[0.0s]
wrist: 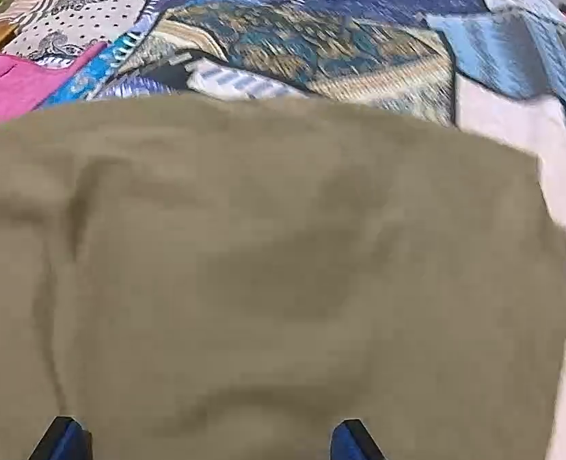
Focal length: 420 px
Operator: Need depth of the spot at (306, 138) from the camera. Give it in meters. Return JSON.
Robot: {"value_m": 0.187}
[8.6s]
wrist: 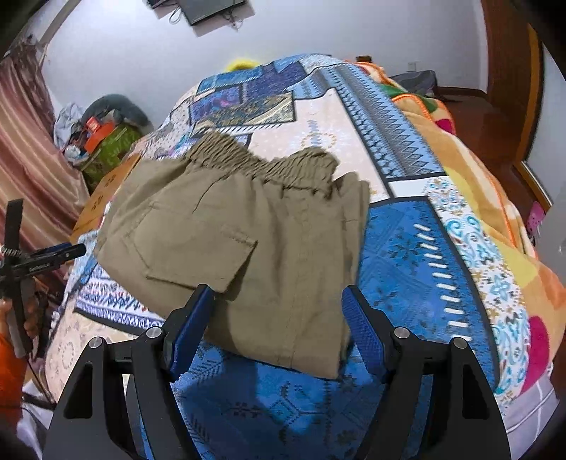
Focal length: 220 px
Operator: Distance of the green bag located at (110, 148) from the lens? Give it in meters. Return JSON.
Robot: {"value_m": 1.132}
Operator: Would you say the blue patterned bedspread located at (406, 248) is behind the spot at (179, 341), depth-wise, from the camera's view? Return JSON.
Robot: {"value": true}
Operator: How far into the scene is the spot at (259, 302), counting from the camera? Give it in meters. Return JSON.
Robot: {"value_m": 0.114}
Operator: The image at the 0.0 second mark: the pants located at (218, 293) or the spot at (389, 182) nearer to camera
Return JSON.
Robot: {"value": "pants located at (218, 293)"}
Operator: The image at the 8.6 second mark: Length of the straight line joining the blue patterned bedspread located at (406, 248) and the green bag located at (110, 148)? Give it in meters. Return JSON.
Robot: {"value_m": 1.743}
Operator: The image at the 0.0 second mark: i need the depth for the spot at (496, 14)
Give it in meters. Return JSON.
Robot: {"value_m": 0.339}
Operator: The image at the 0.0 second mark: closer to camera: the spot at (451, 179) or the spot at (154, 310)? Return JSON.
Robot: {"value": "spot at (154, 310)"}
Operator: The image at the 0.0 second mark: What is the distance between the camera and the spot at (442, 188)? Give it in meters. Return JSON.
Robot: {"value_m": 0.189}
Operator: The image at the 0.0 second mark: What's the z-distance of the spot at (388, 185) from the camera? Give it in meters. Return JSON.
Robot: {"value_m": 0.180}
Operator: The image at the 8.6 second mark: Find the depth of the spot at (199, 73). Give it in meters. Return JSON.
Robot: {"value_m": 1.149}
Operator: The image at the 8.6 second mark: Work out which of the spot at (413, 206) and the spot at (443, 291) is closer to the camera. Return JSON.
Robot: {"value": "spot at (443, 291)"}
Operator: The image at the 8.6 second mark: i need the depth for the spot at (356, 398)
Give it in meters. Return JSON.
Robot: {"value_m": 0.093}
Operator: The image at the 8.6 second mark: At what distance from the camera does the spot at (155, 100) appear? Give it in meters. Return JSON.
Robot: {"value_m": 1.257}
